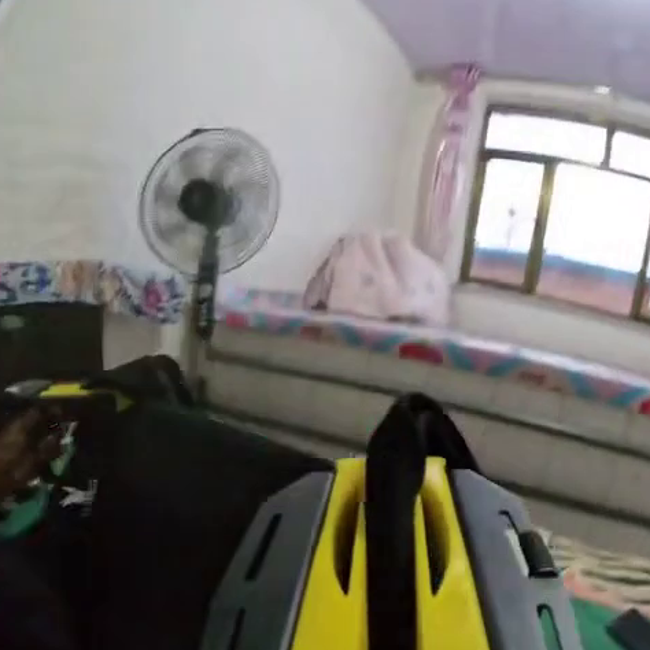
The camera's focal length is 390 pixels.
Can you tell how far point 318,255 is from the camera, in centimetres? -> The camera is 356.1 cm from point 318,255.
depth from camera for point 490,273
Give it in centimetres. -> Looks like 411.0 cm.
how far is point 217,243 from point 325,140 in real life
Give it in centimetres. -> Around 197.6 cm, point to point.
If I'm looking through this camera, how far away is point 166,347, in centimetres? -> I'd estimate 234.6 cm.
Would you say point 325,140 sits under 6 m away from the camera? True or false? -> true
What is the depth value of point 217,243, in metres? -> Looks like 1.816 m.
